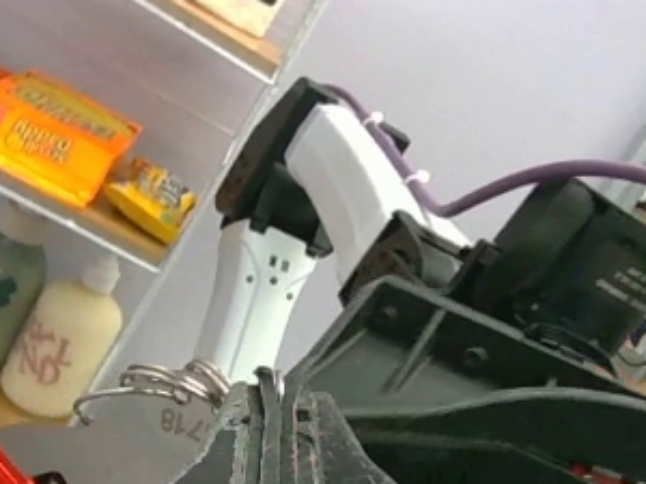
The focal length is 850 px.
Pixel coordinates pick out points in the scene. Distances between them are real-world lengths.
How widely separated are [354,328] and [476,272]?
133 millimetres

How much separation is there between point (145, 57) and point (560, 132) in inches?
15.15

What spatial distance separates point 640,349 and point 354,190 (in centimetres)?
66.0

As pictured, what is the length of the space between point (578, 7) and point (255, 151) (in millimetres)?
345

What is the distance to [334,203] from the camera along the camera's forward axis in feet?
1.623

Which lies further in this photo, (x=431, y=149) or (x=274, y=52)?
(x=431, y=149)

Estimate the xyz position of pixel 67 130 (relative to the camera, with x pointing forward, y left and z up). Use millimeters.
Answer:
(634, 191, 83)

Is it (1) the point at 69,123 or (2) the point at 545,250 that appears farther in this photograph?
(1) the point at 69,123

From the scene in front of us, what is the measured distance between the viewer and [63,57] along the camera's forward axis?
75.2cm

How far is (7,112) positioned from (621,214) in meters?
0.465

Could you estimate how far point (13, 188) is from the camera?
58.5cm

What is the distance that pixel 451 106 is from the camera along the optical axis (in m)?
0.788

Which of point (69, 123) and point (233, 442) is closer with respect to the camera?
point (233, 442)

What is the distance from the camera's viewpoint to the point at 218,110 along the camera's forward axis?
0.772 metres

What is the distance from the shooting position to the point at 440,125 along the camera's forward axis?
2.595 ft

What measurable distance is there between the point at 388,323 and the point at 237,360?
13.70 inches

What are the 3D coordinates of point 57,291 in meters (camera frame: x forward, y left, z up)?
(0.749, 0.238, -0.044)

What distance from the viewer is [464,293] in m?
0.360

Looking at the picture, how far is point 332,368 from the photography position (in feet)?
0.719

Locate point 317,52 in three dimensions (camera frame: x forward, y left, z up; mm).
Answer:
(768, 5, 168)

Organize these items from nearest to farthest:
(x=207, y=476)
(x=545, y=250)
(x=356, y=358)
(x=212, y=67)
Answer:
(x=207, y=476), (x=356, y=358), (x=545, y=250), (x=212, y=67)

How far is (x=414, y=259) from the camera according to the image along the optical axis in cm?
39.2

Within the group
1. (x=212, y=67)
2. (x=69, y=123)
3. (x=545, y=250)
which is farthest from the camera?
(x=212, y=67)
